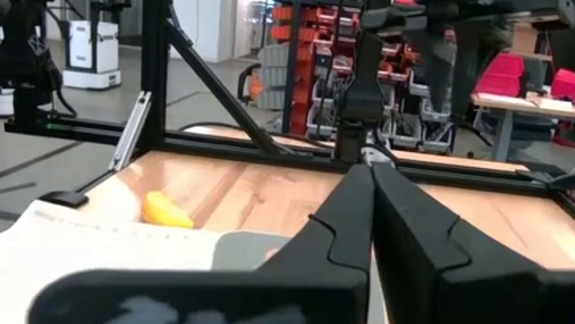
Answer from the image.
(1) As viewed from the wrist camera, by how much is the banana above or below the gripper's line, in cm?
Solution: 22.7 down
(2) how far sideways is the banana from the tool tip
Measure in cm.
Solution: 19.8 left
